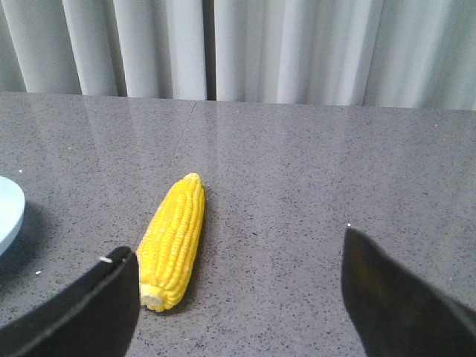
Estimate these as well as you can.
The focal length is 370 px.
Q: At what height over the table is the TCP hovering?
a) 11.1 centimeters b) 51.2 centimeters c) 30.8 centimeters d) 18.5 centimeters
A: d
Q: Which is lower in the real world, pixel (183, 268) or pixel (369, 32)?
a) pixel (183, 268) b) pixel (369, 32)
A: a
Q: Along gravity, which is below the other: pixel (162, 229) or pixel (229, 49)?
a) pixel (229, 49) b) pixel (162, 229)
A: b
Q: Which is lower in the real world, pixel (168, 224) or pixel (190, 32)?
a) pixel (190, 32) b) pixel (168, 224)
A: b
